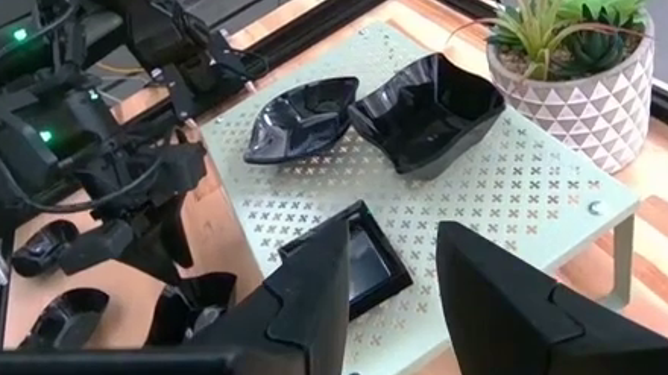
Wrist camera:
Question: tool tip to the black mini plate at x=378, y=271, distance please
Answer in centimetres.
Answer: The straight-line distance between the gripper tips and the black mini plate at x=378, y=271 is 17.6 cm.

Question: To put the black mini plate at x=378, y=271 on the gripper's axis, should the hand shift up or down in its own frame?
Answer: In the gripper's frame, the vertical direction toward the black mini plate at x=378, y=271 is down.

